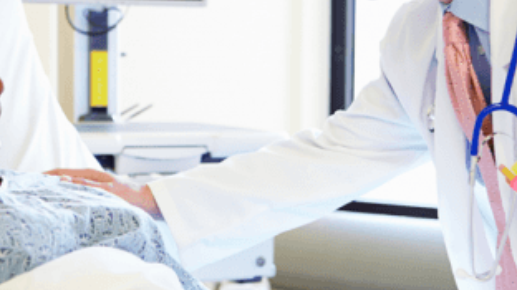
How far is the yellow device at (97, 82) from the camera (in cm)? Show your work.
Endpoints: (99, 50), (98, 108)
True size ≈ 16.6 cm
Apparent size = sqrt((99 - 98)^2 + (108 - 50)^2) = 58 px
Focal length ≈ 820 px
Depth = focal length * true size / apparent size = 820 * 16.6 / 58 = 234.7 cm
